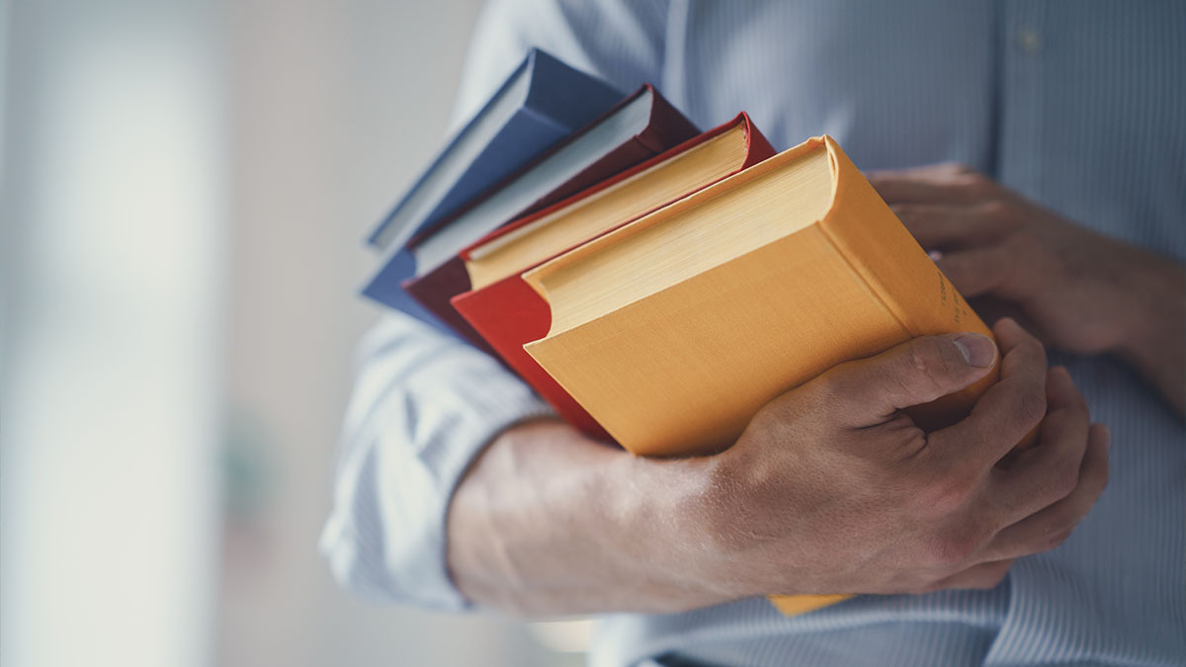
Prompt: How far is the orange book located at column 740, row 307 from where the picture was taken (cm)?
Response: It's roughly 32 cm from the lens.

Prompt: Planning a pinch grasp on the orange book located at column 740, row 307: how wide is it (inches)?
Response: 5 in or so.

